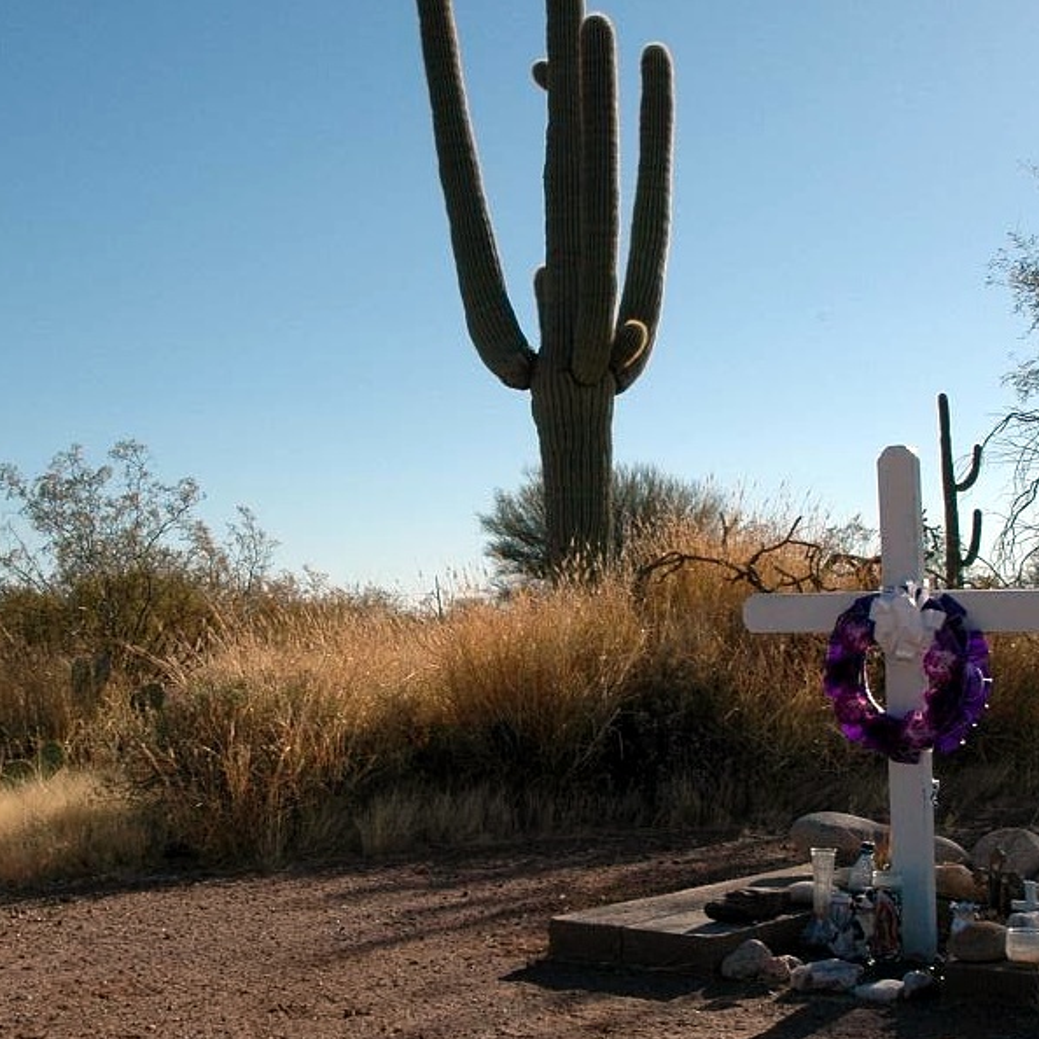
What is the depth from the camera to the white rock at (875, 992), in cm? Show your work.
Edges: (853, 992), (902, 992)
True size parallel to the image plane ≈ 16.9 cm
Size in pixels = 902 - 853 = 49 px
Focal length ≈ 1650 px
Distance from the camera = focal length × true size / size in pixels = 1650 × 16.9 / 49 = 569.1 cm
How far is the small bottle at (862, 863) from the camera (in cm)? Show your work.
Edges: (869, 839), (858, 893)
True size parallel to the image plane ≈ 22.2 cm
Size in pixels = √((869 - 858)² + (893 - 839)²) = 55 px
Distance from the camera = focal length × true size / size in pixels = 1650 × 22.2 / 55 = 666.0 cm
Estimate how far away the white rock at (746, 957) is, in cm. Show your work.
Edges: (722, 960), (771, 960)
True size parallel to the image plane ≈ 17.8 cm
Size in pixels = 771 - 722 = 49 px
Distance from the camera = focal length × true size / size in pixels = 1650 × 17.8 / 49 = 599.4 cm
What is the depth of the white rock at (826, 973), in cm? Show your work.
Edges: (790, 975), (862, 975)
True size parallel to the image plane ≈ 25.4 cm
Size in pixels = 862 - 790 = 72 px
Distance from the camera = focal length × true size / size in pixels = 1650 × 25.4 / 72 = 582.1 cm
